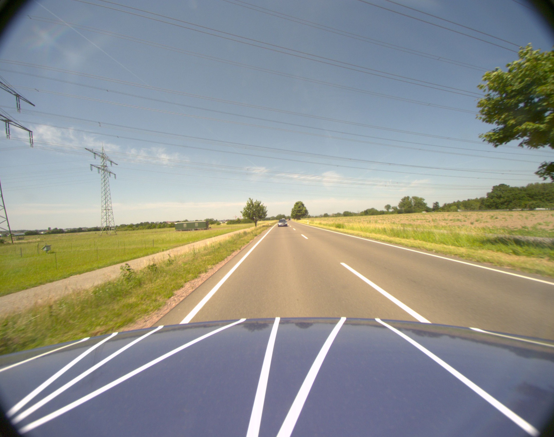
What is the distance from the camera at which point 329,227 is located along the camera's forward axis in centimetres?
2807

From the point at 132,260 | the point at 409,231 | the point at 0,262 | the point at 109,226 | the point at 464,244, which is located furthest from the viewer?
the point at 109,226

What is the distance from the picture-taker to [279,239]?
51.7ft

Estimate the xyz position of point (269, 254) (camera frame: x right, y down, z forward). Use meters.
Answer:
(-0.41, 1.59, 9.08)

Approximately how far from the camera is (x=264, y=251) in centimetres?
1023

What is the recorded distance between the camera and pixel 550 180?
6.46 metres

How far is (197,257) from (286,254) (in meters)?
4.35

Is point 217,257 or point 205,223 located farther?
point 205,223

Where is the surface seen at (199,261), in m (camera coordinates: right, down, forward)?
(-3.53, 1.85, 8.74)

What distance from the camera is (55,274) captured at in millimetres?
11340

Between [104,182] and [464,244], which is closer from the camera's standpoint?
[464,244]

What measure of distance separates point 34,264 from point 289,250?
1988 cm

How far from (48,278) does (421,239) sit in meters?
20.6

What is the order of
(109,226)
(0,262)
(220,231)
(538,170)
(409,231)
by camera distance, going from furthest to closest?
1. (109,226)
2. (220,231)
3. (0,262)
4. (409,231)
5. (538,170)

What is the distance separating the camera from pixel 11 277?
36.2ft

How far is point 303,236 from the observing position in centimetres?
1722

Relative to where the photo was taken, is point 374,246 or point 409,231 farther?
point 409,231

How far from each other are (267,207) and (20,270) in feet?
116

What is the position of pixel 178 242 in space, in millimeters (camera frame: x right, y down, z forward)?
(-13865, 2989, 26961)

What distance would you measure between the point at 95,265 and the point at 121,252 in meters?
7.06

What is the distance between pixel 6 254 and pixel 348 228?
38782mm

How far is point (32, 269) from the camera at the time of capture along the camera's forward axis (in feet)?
42.1

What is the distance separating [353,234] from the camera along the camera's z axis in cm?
1702
